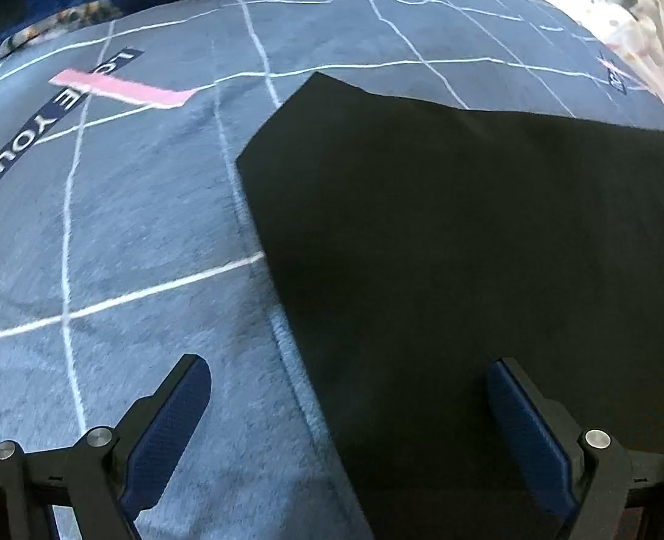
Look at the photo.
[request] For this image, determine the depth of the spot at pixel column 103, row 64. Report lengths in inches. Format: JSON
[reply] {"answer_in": 8.1}
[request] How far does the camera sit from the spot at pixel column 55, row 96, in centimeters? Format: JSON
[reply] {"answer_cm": 18.6}
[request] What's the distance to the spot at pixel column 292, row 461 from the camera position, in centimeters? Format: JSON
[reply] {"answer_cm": 11.8}
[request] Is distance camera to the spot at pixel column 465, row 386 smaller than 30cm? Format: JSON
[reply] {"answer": true}
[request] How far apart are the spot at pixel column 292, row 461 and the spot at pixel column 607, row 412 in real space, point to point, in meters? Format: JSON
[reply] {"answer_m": 0.131}
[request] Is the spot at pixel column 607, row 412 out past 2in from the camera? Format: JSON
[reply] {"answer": true}
